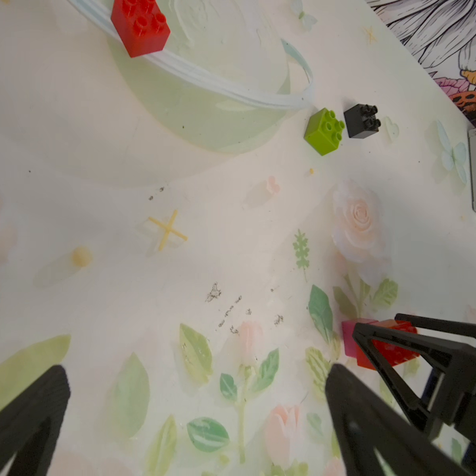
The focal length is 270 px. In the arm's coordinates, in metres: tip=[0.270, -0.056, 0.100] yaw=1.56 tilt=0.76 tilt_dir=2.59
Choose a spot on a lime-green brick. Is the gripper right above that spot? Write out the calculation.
Lime-green brick: at (323, 134)
Going straight down, the gripper lands at: (137, 332)
Offset right in the image ≈ 0.186 m
Offset up in the image ≈ 0.173 m
Image right, in the arm's axes = (cos(yaw), sin(yaw)) = (cos(1.56), sin(1.56)) = (0.011, 1.000)
Image up, in the arm's axes = (-sin(yaw), cos(yaw)) = (-1.000, 0.011)
Move = offset right * image right + offset up * image up = 0.186 * (0.011, 1.000) + 0.173 * (-1.000, 0.011) = (-0.171, 0.188) m
Goal = tip + move = (0.270, -0.056) + (-0.171, 0.188) = (0.099, 0.132) m
Distance to move = sqrt((-0.171)^2 + 0.188^2) = 0.254 m
Lined up (within 0.02 m)? 0.254 >= 0.02, so no
